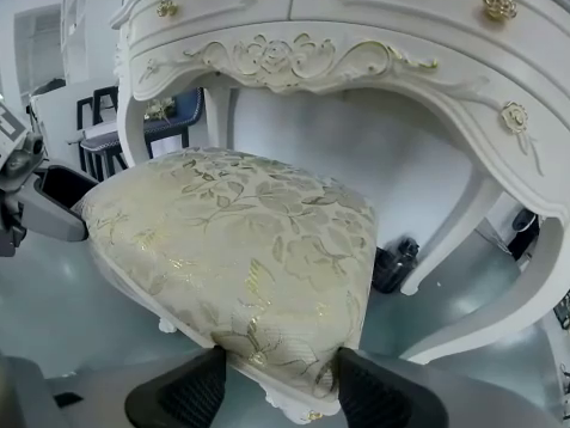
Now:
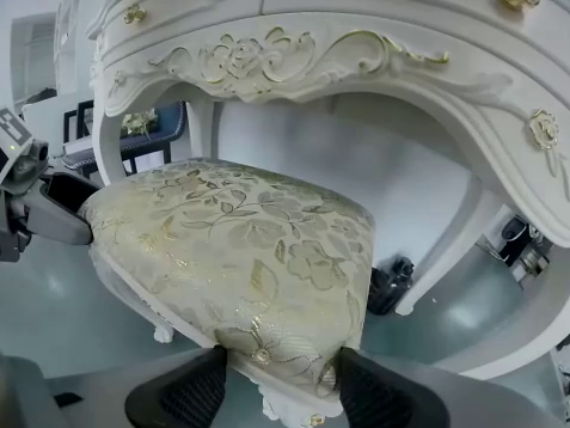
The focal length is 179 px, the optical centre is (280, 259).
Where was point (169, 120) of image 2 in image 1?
[186, 106]
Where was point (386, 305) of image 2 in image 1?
[392, 284]
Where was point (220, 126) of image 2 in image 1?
[236, 112]
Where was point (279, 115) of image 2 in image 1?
[295, 102]
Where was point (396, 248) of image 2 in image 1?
[402, 229]
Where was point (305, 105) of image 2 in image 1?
[322, 96]
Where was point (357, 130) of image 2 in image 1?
[368, 118]
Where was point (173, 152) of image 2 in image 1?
[191, 136]
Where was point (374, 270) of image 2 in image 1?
[381, 252]
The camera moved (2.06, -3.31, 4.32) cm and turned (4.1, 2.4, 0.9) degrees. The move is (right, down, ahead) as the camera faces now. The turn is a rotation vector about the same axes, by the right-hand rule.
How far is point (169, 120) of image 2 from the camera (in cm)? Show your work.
Match in image 1: (186, 106)
Lens distortion: too large to triangulate
Depth by eye ≈ 51.6 cm
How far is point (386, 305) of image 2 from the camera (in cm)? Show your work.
Match in image 1: (392, 284)
Lens distortion: too large to triangulate
Depth by eye ≈ 57.0 cm
